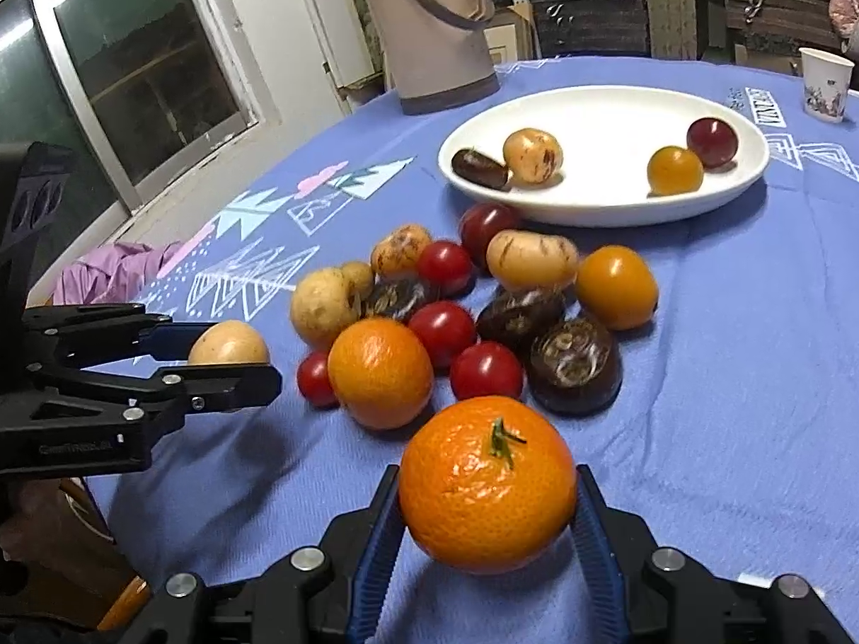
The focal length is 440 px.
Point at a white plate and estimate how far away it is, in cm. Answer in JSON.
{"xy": [608, 131], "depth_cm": 34.9}
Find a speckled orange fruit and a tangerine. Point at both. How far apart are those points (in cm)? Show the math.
Speckled orange fruit: pixel (486, 479), depth ≈ 9.3 cm
Tangerine: pixel (380, 371), depth ≈ 16.5 cm
Difference across the image ≈ 4.7 cm
Depth difference = 16.5 - 9.3 = 7.2 cm
Straight-line distance = sqrt(difference across the image^2 + depth difference^2) = sqrt(4.7^2 + 7.2^2) = 8.6 cm
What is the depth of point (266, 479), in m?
0.188
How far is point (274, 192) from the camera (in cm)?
47.4
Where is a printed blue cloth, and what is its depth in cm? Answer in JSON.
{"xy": [836, 399], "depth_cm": 14.5}
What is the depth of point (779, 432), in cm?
14.5
